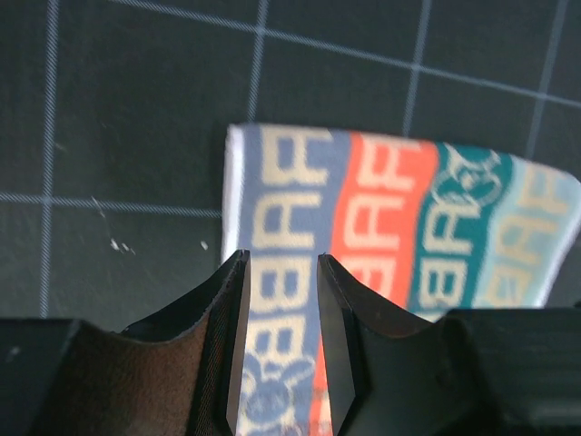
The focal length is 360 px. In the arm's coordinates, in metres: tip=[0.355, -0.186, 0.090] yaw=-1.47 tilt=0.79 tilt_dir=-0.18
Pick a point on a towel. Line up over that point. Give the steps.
Towel: at (442, 226)
Spot straight below the gripper: (254, 237)
Gap right in the picture ~ 0.131 m
Gap up in the picture ~ 0.002 m
Picture right, in the arm's axes = (cos(yaw), sin(yaw)) = (cos(-1.47), sin(-1.47)) = (0.101, -0.995)
Picture up, in the arm's axes = (-sin(yaw), cos(yaw)) = (0.995, 0.101)
Move = gap right * picture right + gap up * picture up = 0.131 * (0.101, -0.995) + 0.002 * (0.995, 0.101) = (0.015, -0.130) m
New position = tip + move = (0.355, -0.186) + (0.015, -0.130) = (0.370, -0.316) m
Length of the move = sqrt(0.015**2 + (-0.130)**2) = 0.131 m
Lined up before moving (within 0.02 m)? 0.131 >= 0.02, so no
